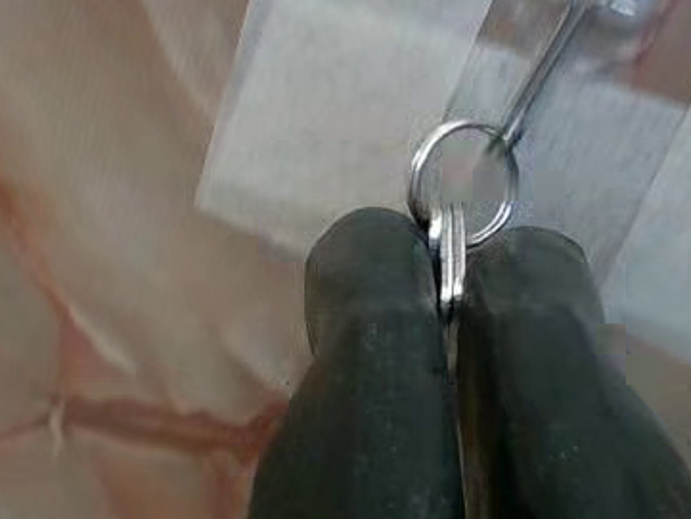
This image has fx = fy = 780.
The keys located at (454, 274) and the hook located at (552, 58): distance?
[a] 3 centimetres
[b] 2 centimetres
a
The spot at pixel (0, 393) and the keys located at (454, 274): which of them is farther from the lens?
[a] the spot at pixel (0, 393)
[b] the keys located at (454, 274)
a
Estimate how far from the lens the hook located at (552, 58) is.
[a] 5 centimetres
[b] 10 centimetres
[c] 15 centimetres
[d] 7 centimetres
b
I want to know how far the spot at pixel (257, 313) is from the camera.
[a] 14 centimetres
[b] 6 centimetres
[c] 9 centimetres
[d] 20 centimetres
a
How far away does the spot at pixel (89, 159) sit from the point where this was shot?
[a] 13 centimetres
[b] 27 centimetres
a
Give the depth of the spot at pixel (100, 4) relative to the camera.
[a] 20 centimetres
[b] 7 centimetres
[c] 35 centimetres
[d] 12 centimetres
d
